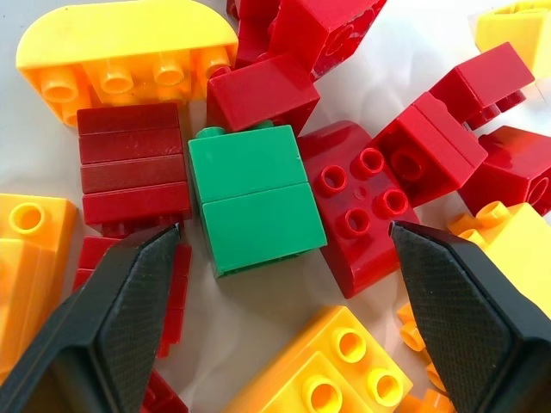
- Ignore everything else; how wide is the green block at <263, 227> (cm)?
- 1.8 cm
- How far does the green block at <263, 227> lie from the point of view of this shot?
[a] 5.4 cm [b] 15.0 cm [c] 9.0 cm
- c
